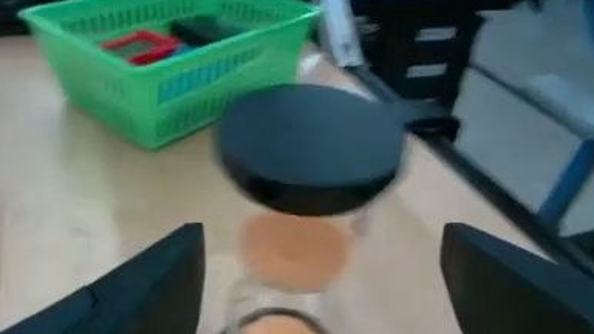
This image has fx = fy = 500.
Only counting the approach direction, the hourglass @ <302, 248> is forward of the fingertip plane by 1 cm.
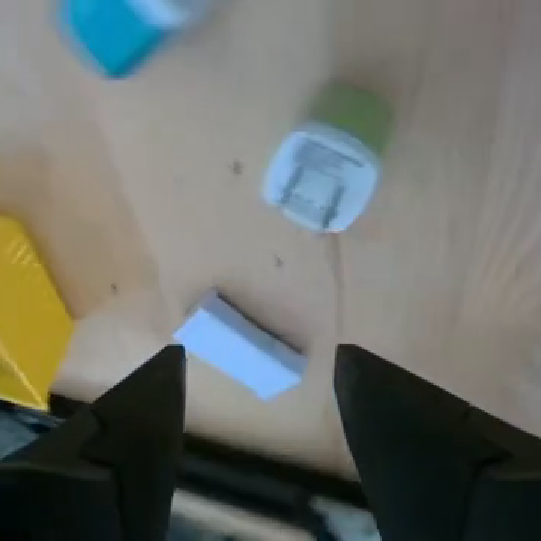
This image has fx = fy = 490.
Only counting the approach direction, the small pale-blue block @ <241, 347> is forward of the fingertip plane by 13 cm.
